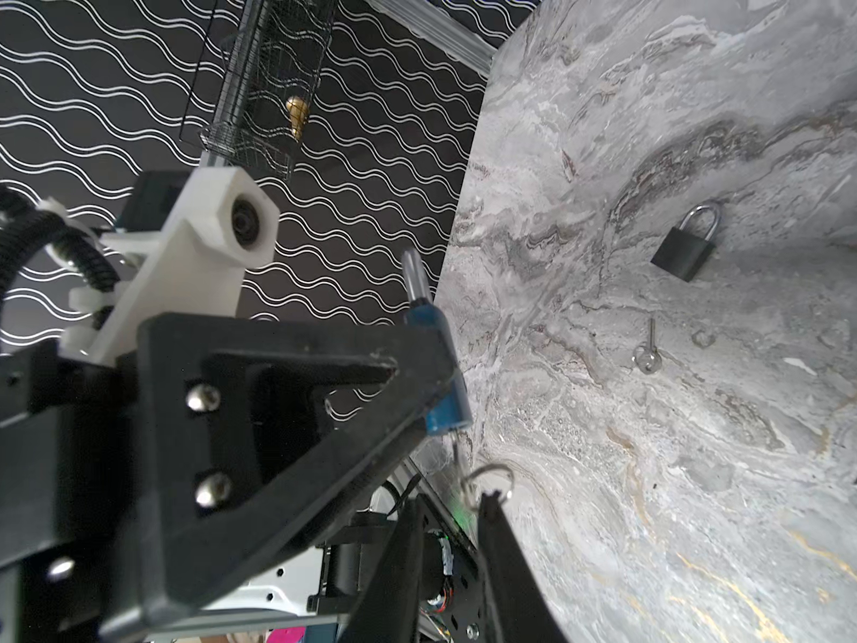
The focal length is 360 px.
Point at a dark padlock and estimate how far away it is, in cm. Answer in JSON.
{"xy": [684, 251], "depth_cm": 25.3}
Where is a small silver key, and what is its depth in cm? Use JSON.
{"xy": [648, 358], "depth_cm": 26.8}
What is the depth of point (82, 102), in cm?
48.6
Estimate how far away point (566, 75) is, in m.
0.449
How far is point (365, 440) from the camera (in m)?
0.092
